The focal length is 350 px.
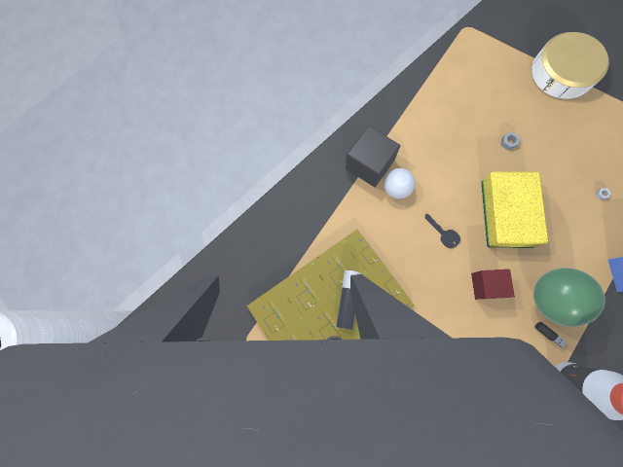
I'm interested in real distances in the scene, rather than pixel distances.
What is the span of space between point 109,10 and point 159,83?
1.560ft

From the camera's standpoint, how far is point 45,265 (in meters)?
1.38

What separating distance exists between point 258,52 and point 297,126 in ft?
1.31

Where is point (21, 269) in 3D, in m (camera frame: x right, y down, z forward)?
(-1.132, 0.143, 1.385)

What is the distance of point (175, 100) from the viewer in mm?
1501

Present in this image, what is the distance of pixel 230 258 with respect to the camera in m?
0.48

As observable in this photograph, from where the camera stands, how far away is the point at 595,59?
0.47m

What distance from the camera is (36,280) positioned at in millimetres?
1372

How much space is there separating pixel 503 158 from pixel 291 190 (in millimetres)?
294

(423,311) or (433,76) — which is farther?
(433,76)

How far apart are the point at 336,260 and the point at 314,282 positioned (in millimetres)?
40

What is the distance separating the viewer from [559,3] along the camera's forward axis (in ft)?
1.74

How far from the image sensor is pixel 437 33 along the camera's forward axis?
1.49m

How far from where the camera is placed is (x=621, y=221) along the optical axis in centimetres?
45.6

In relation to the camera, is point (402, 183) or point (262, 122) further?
point (262, 122)

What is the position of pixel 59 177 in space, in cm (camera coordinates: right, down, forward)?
(-103.7, -23.1, 146.0)
